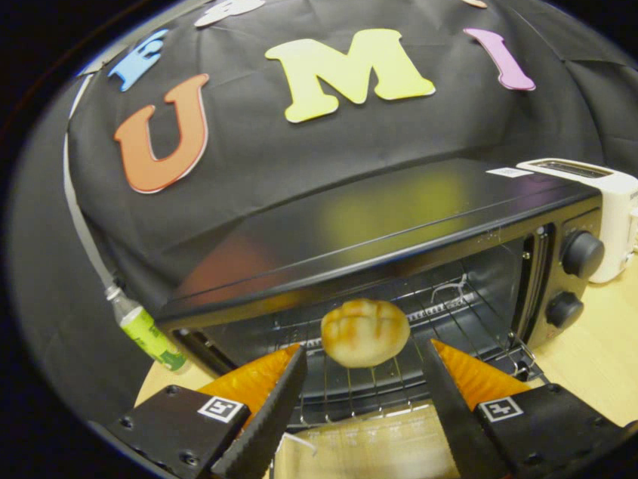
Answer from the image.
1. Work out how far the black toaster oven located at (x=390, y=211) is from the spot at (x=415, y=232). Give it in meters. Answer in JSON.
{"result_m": 0.049}
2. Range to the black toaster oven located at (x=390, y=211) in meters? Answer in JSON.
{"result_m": 0.164}
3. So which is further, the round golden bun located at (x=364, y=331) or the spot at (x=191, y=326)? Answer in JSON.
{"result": "round golden bun located at (x=364, y=331)"}
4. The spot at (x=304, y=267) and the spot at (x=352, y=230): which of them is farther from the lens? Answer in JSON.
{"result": "spot at (x=352, y=230)"}
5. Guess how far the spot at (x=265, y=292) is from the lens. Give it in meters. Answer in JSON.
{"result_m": 0.115}
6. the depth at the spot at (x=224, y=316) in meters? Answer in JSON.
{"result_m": 0.121}
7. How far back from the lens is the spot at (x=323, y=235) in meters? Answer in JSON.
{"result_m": 0.161}
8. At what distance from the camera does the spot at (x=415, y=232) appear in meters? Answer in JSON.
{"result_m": 0.118}
